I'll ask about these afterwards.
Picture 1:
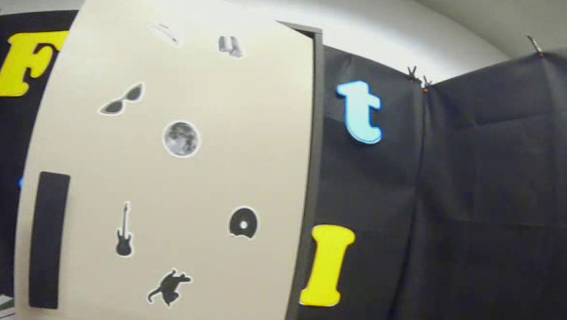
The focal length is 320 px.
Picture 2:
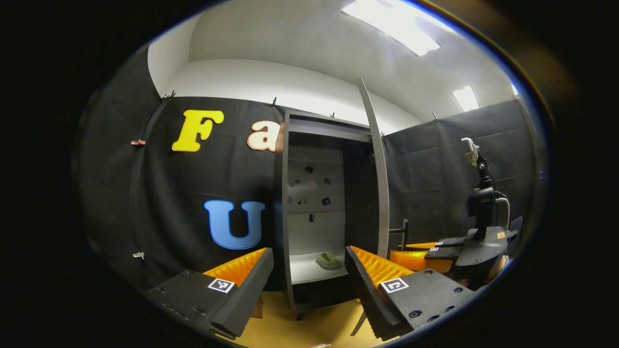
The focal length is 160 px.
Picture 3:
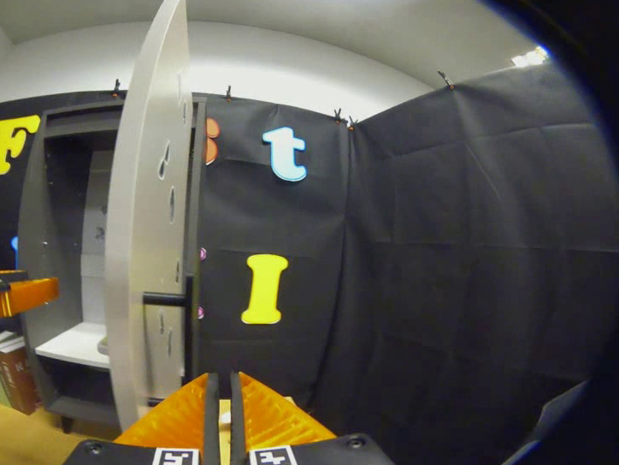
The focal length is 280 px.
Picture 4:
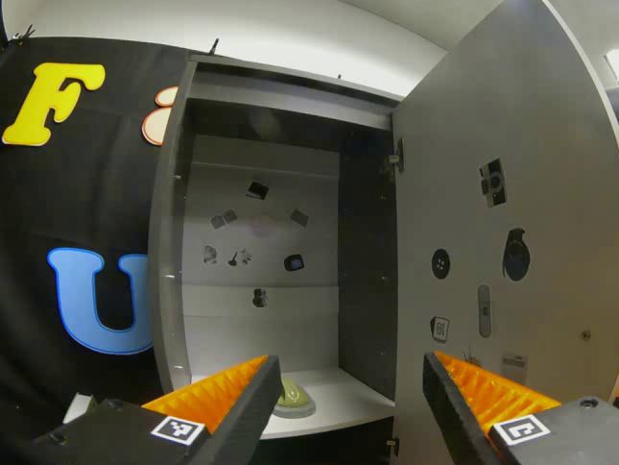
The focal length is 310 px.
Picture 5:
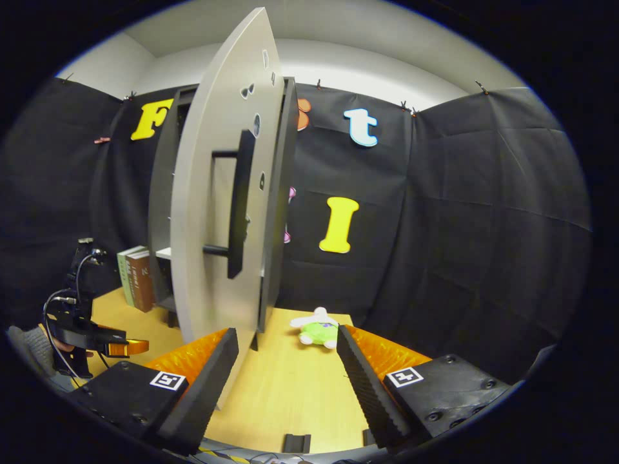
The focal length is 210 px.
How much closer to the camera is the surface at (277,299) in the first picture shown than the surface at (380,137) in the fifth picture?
58.1 cm
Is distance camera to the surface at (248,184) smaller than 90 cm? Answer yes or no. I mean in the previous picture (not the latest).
yes
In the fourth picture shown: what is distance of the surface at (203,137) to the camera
66.6 cm
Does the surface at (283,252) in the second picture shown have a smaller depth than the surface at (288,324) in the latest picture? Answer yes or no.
yes
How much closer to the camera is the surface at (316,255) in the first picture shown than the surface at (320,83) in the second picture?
27.2 cm
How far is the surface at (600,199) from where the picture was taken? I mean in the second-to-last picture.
15.8 cm
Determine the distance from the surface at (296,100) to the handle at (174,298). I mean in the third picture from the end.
132.0 cm
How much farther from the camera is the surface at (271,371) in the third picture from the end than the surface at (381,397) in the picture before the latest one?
50.0 cm
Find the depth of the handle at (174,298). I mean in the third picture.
13.1 cm
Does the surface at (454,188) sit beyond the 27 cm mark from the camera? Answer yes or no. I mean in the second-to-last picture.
yes
